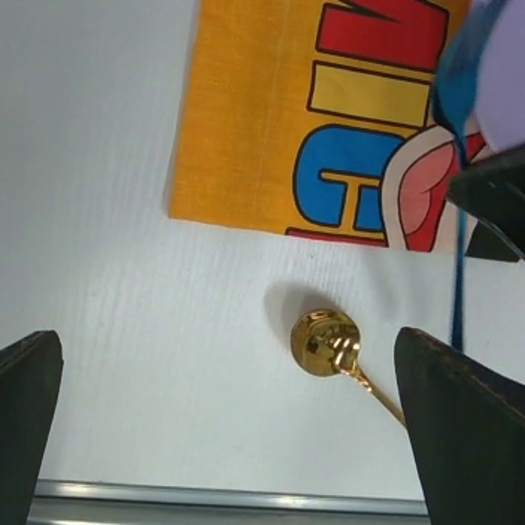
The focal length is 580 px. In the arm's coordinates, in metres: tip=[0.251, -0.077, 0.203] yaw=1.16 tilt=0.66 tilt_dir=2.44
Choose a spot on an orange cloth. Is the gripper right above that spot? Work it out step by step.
Orange cloth: at (331, 8)
Where the gripper would land: (158, 222)
Offset right in the picture ≈ 0.096 m
Offset up in the picture ≈ 0.113 m
Picture right, in the arm's axes = (cos(yaw), sin(yaw)) = (cos(1.16), sin(1.16)) = (0.399, 0.917)
Picture up, in the arm's axes = (-sin(yaw), cos(yaw)) = (-0.917, 0.399)
Move = offset right * picture right + offset up * picture up = 0.096 * (0.399, 0.917) + 0.113 * (-0.917, 0.399) = (-0.065, 0.133) m
Target = tip + move = (0.251, -0.077) + (-0.065, 0.133) = (0.186, 0.056) m
Distance to move = sqrt((-0.065)^2 + 0.133^2) = 0.148 m
Lined up (within 0.02 m)? 0.148 >= 0.02, so no
